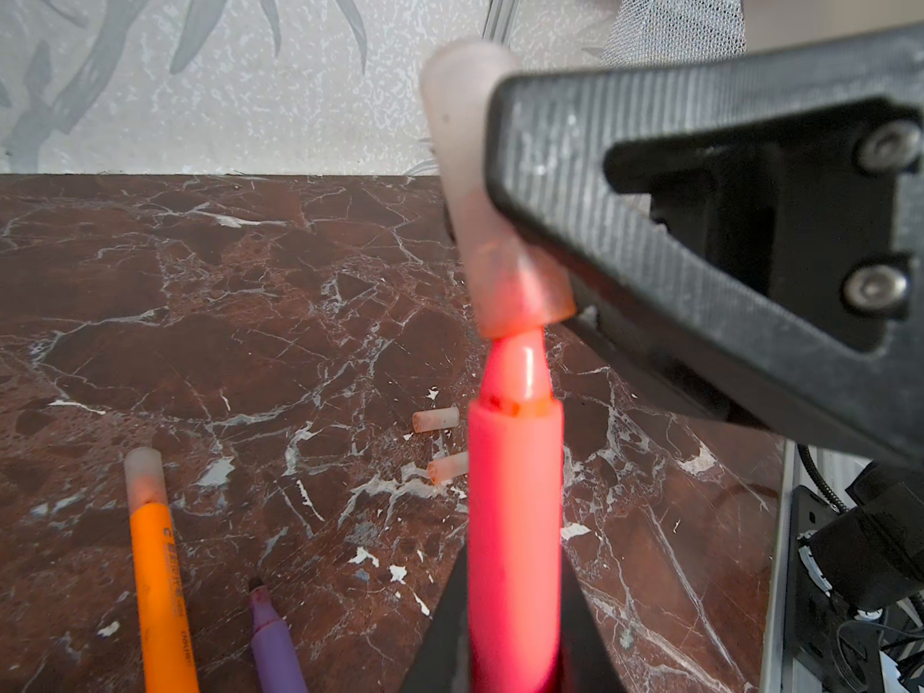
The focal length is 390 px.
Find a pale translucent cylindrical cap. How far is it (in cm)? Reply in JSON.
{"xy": [145, 487], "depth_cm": 20.7}
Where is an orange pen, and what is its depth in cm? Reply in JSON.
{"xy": [165, 629], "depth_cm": 17.1}
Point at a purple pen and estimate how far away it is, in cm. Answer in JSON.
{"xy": [272, 648], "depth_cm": 18.1}
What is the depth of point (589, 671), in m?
0.06
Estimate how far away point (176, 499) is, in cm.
22.0
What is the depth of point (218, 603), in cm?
19.5
